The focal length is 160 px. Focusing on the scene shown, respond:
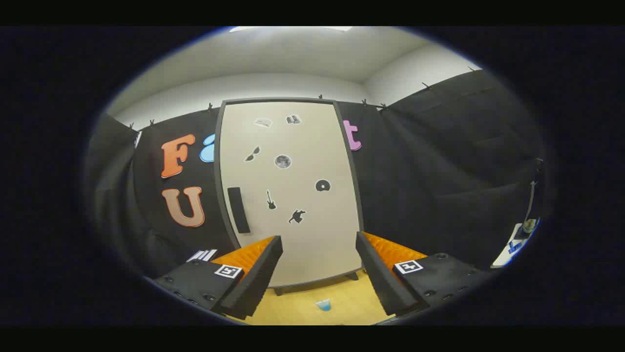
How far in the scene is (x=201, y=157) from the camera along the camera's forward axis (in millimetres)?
911

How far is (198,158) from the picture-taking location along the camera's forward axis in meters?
0.904

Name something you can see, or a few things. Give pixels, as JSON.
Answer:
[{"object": "cabinet", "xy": [290, 190]}, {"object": "wooden desk", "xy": [312, 297]}]

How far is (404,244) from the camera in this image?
107.5cm

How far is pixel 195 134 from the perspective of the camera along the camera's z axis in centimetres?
91.1

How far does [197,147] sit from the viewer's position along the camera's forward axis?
35.81 inches

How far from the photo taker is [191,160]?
34.73 inches

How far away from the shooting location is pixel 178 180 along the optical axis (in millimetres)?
827

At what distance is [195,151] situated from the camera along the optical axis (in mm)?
901
